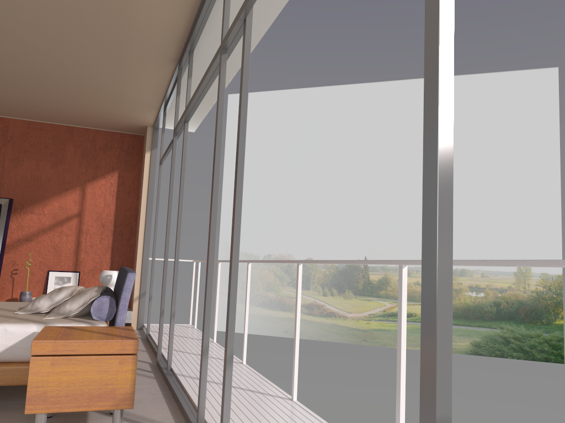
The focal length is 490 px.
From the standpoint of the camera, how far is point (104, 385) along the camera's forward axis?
109 inches

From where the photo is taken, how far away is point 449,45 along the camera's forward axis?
982 mm

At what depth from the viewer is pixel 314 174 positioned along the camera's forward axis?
2460 cm

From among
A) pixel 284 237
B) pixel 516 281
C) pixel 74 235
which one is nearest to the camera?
pixel 74 235

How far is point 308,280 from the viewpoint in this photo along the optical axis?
945 inches

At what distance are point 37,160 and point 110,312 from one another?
5.00 meters

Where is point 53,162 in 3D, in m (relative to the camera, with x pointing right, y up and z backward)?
(-3.63, 0.78, -7.74)

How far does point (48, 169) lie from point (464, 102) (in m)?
19.7

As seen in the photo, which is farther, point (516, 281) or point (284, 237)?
point (284, 237)

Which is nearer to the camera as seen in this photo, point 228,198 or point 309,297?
point 309,297

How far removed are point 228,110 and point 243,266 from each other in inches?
336

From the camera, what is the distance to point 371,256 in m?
23.1

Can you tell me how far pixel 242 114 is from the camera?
263 centimetres

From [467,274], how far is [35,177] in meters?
18.8

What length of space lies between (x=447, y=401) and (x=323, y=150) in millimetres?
23990

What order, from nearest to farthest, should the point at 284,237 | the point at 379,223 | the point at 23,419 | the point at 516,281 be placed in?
the point at 23,419 < the point at 516,281 < the point at 379,223 < the point at 284,237

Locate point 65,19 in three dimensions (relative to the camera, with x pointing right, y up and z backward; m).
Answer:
(-1.95, 1.73, -4.40)

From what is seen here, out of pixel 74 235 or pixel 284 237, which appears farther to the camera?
pixel 284 237

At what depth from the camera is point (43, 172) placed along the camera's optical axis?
7.68 meters

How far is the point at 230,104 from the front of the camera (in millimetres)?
26702

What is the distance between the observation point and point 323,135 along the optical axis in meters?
24.7

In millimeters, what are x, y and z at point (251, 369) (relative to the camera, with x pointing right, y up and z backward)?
(-286, -1456, -4491)

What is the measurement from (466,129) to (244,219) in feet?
38.2
